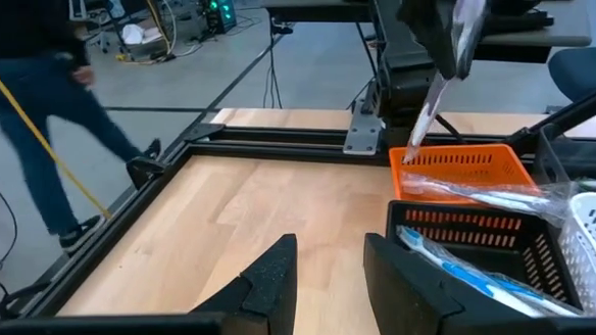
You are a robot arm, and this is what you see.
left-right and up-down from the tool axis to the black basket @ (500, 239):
0.21 m to the right, 0.12 m down
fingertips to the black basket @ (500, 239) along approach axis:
0.22 m
